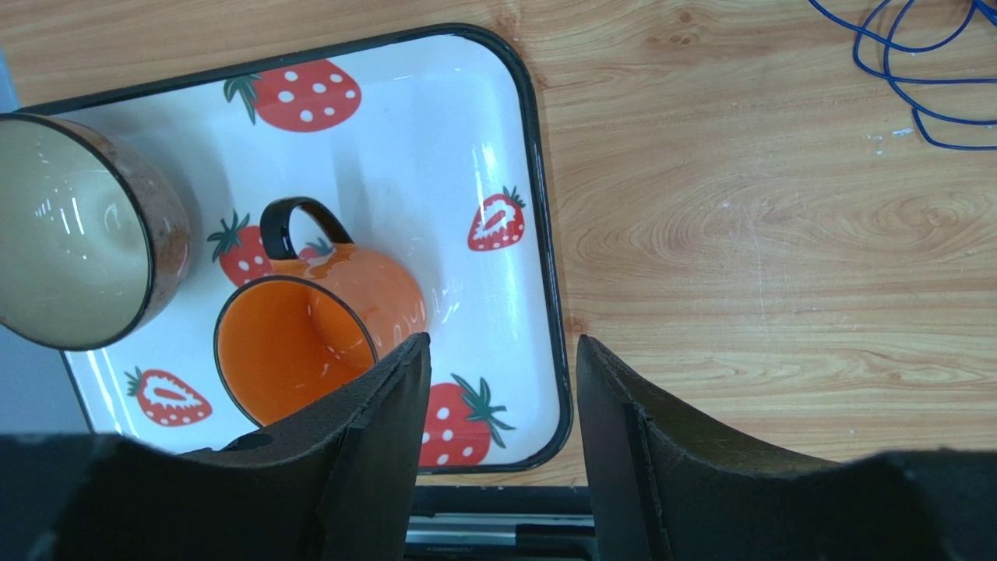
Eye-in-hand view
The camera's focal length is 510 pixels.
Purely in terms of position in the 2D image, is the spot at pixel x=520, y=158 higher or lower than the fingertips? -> Higher
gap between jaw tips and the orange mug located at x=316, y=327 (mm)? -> About 211 mm
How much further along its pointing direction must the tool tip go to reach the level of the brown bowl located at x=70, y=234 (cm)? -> About 14.3 cm
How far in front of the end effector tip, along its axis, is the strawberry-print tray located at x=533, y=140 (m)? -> About 0.155 m
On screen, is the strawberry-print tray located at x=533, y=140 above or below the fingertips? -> Above
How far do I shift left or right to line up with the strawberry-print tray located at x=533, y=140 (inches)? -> Right 0.6 in
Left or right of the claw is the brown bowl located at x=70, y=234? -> Left
